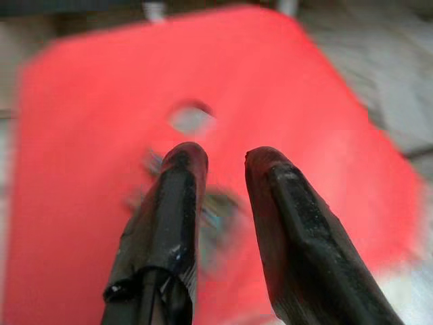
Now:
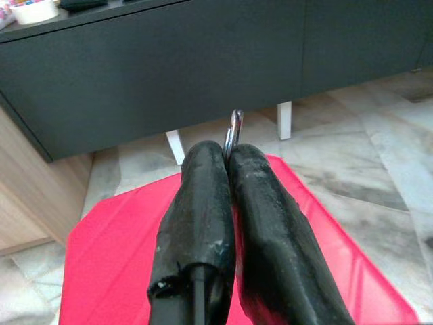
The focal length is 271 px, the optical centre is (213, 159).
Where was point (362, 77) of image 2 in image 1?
out of view
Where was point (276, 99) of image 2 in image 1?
out of view
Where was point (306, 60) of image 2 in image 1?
out of view
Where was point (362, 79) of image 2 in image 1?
out of view
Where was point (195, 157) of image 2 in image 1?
on the gripper
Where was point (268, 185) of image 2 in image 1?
on the gripper
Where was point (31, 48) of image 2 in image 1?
out of view
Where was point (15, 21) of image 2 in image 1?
out of view
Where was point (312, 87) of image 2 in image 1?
out of view
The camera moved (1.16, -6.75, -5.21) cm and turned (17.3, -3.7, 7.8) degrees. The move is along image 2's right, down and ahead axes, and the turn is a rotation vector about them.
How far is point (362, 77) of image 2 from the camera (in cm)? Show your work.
In image 1: out of view, so can't triangulate
Depth by eye ≈ 83.2 cm
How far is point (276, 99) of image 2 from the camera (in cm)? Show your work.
In image 1: out of view, so can't triangulate
Depth by eye ≈ 82.0 cm
